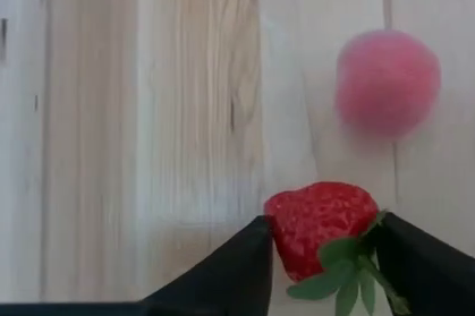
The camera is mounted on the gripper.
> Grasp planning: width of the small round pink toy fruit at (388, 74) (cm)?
Somewhere near 2.9 centimetres.
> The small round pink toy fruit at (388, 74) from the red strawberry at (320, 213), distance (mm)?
It comes to 42 millimetres.
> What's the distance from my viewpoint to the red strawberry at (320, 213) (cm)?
It's 9.7 centimetres away.
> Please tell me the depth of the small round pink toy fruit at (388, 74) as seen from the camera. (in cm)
Looks like 10.0 centimetres.
